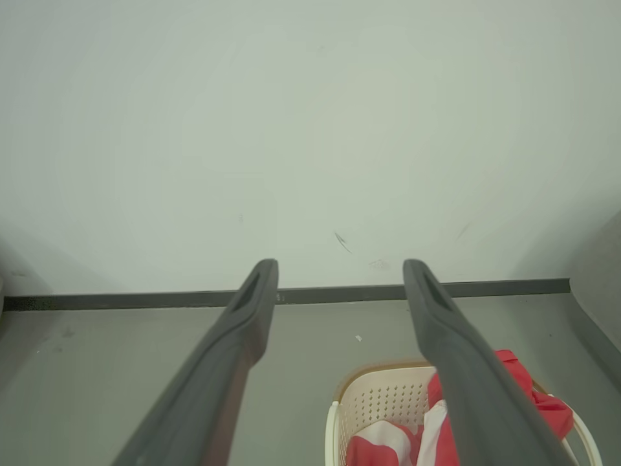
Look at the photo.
<question>Would you say the basket at column 380, row 395 or the surface at column 57, row 342 is farther from the camera? Return JSON.</question>
<answer>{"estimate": "surface at column 57, row 342"}</answer>
<question>Distance between the surface at column 300, row 192 and the basket at column 380, row 395 please
Give it in inches. Roughly is fine. Return JSON.</question>
<answer>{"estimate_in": 15}</answer>
<question>Answer this for the image: the surface at column 300, row 192 closer to the camera than the surface at column 425, row 391? Return JSON.</question>
<answer>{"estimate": false}</answer>
